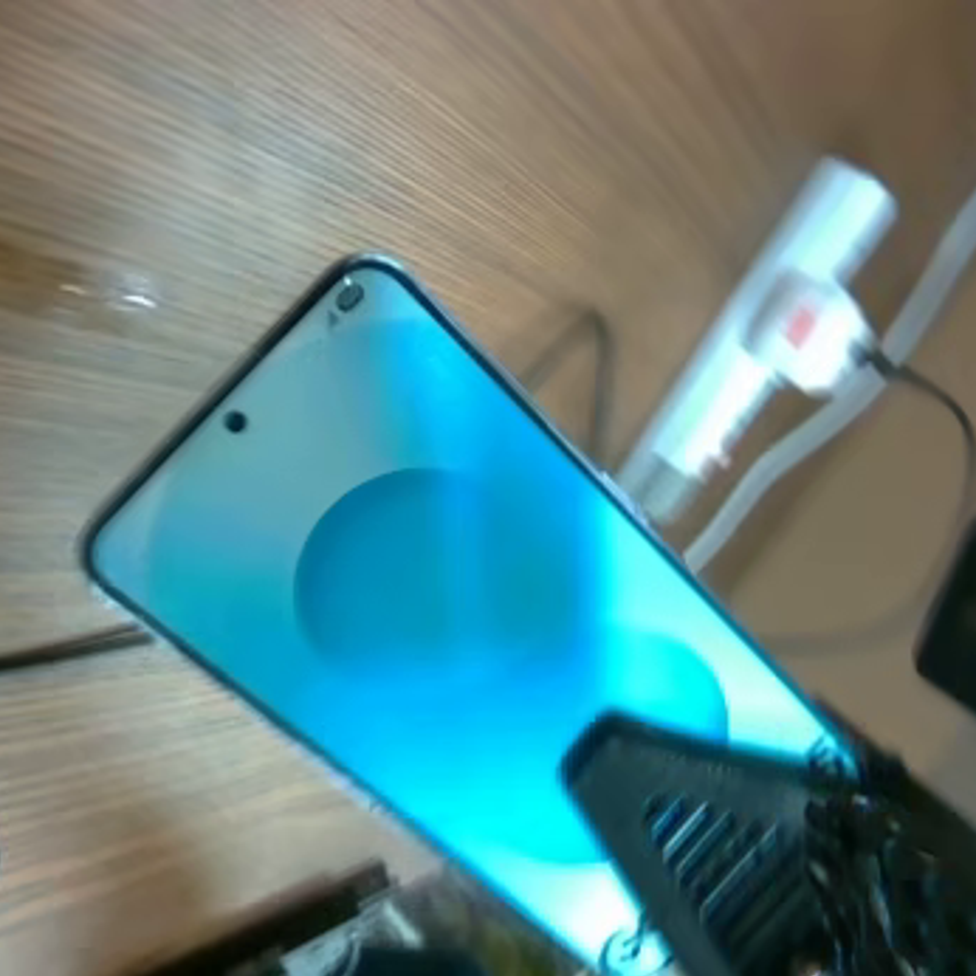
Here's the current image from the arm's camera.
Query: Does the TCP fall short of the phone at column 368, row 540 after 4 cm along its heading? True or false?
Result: True.
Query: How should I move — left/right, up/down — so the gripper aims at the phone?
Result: Left: 0.7 cm / up: 0.2 cm.
